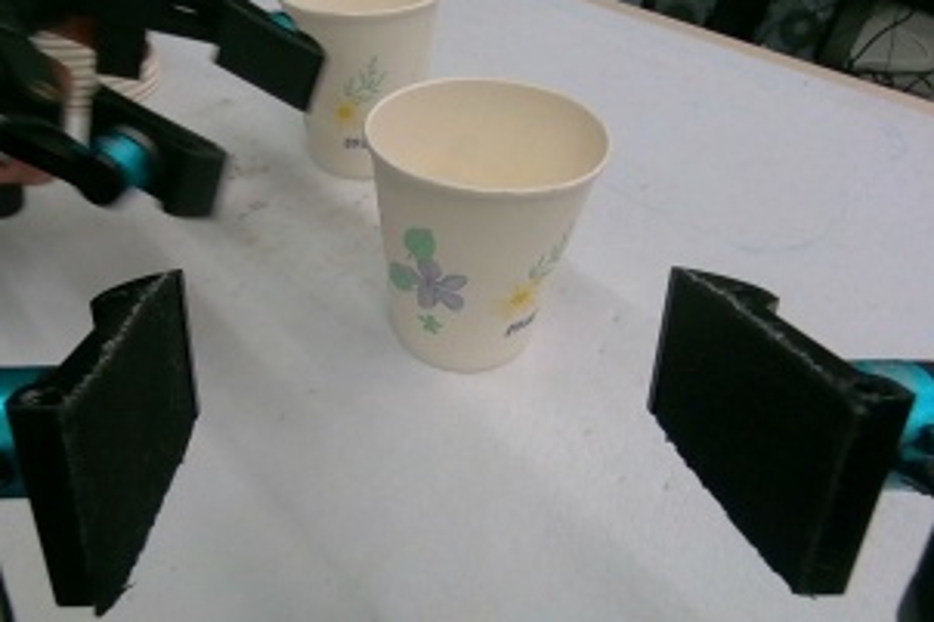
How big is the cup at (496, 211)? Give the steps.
True size ≈ 9.5 cm
Edges: (479, 78), (516, 354)
Size in pixels = √((516 − 479)² + (354 − 78)²) = 278 px
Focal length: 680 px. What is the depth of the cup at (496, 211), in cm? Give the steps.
Distance from the camera = focal length × true size ÷ size in pixels = 680 × 9.5 ÷ 278 = 23.2 cm
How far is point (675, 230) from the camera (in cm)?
30.1
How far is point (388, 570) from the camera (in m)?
0.189
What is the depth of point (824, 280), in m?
0.279
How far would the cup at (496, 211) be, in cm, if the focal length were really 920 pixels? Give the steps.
Distance from the camera = focal length × true size ÷ size in pixels = 920 × 9.5 ÷ 278 = 31.4 cm
